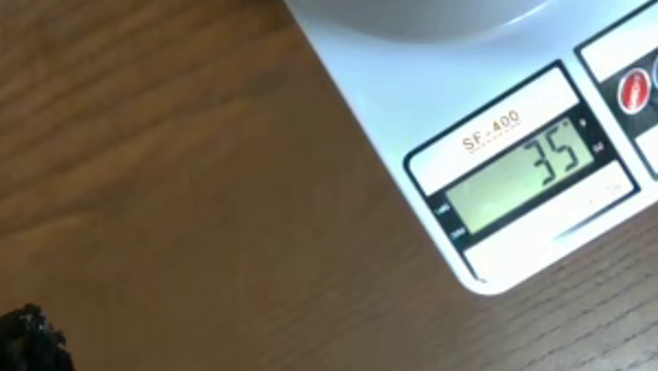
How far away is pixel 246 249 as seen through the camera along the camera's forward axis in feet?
0.98

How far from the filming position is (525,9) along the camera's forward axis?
23.4 centimetres

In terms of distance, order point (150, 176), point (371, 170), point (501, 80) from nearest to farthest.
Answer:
point (501, 80)
point (371, 170)
point (150, 176)

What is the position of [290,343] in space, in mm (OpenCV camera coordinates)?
(-14, 62, 296)

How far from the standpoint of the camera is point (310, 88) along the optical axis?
0.29 meters

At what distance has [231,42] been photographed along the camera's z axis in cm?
29.4

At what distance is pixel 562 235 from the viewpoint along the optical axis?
252mm

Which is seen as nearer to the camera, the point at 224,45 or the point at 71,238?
the point at 224,45

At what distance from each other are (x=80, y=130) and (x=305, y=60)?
103mm

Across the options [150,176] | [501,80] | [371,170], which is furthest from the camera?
[150,176]

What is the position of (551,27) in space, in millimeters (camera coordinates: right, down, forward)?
(79, -56, 242)

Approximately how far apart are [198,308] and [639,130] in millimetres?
187

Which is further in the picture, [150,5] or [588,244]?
[150,5]

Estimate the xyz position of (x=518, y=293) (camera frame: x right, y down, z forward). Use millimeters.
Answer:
(73, 41, 273)

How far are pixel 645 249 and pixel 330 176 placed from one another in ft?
0.41

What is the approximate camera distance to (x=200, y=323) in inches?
12.02

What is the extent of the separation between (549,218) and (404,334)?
0.07 metres

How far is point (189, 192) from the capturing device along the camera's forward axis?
30.3 cm

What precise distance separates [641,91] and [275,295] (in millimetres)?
162

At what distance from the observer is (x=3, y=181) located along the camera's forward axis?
0.32 m

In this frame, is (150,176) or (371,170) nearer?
(371,170)

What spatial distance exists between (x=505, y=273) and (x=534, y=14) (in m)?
0.09

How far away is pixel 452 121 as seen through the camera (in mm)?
253
